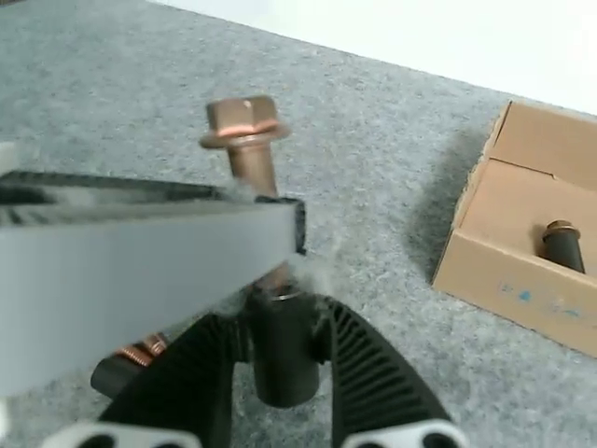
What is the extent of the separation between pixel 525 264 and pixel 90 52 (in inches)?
19.11

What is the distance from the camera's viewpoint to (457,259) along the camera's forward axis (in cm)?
22.6

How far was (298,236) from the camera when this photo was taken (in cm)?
9.6

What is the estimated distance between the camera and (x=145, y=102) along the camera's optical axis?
1.296ft

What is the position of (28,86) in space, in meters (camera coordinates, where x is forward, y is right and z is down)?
(0.416, -0.278, -0.137)

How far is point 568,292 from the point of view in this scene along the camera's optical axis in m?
0.20

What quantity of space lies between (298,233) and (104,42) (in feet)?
1.66

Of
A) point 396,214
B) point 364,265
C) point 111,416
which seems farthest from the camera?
point 396,214

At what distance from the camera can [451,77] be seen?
1.428 ft

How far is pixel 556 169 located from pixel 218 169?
0.841 feet

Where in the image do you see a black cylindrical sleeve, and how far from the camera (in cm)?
(279,364), 11.0 cm

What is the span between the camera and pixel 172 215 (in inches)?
2.52

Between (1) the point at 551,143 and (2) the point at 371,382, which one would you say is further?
(1) the point at 551,143

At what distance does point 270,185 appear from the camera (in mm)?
96

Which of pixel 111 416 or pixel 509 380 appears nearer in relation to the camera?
pixel 111 416

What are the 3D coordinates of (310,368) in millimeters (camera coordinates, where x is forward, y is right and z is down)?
(114, 0, 39)

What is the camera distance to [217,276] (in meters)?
0.07
